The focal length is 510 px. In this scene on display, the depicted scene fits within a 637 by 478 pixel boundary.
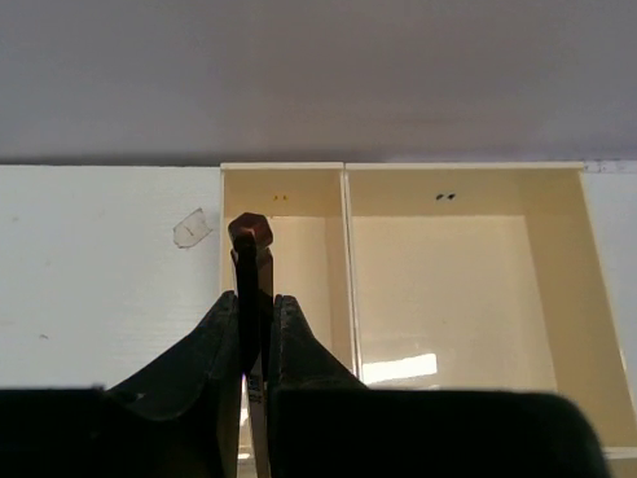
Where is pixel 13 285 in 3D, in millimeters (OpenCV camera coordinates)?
(-214, 33, 339)

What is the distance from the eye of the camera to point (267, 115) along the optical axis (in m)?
0.338

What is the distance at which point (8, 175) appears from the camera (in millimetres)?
365

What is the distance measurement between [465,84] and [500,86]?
0.074 feet

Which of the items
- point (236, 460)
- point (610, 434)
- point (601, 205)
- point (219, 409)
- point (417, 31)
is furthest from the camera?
point (601, 205)

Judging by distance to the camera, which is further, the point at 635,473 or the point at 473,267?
the point at 473,267

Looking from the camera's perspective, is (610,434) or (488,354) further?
(488,354)

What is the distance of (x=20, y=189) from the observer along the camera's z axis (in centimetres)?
36.2

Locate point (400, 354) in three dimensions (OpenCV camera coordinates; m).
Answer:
(0.055, 0.078, 0.346)

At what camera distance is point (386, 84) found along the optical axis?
0.315 m

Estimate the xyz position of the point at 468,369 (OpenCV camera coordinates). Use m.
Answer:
(0.100, 0.088, 0.347)

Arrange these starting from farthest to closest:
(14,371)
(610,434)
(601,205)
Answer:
(601,205) → (14,371) → (610,434)

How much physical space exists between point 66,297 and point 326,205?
0.192 m

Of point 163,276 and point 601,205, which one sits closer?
point 163,276

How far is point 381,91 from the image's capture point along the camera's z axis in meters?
0.321

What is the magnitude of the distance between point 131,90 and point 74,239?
12.2 centimetres

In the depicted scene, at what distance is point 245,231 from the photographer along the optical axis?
0.105 meters

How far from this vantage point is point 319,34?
26.8 centimetres

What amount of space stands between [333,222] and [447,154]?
0.403 feet

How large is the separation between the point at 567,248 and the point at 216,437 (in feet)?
1.037

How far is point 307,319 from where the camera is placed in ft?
1.138

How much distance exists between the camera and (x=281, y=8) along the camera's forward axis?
249 mm
